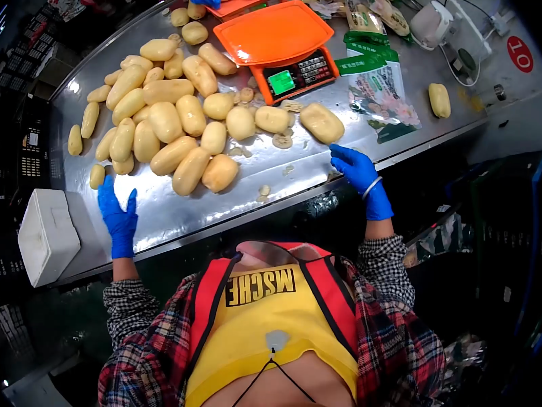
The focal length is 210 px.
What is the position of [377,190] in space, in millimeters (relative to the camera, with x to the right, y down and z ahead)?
(204, -25, 363)

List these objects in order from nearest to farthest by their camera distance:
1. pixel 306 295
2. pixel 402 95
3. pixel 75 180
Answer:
1. pixel 306 295
2. pixel 402 95
3. pixel 75 180

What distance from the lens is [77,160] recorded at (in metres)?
0.584

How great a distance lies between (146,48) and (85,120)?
37.6 cm

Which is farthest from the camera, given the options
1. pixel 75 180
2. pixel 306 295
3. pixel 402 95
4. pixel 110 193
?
pixel 75 180

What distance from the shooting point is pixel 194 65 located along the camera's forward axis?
48.9cm

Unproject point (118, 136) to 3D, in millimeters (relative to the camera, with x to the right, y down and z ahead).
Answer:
(-415, -184, 437)

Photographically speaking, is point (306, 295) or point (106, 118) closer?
point (306, 295)

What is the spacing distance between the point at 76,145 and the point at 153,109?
48.5 cm

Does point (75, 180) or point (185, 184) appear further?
point (75, 180)

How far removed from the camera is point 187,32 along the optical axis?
0.509 m

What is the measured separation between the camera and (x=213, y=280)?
0.208 m

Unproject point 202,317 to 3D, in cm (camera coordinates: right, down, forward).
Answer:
(-6.8, 11.6, 18.1)

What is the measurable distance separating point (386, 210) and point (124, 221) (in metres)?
0.535

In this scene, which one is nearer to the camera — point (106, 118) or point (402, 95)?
point (402, 95)

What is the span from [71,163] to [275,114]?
88.6 centimetres

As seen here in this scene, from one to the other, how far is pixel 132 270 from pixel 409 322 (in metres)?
0.493

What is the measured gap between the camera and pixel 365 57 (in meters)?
0.523

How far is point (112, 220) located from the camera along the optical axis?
354 millimetres

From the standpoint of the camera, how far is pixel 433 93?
0.476 metres

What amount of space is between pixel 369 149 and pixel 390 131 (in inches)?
3.98

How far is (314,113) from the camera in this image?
19.51 inches

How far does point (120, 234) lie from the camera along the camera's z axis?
35.6cm
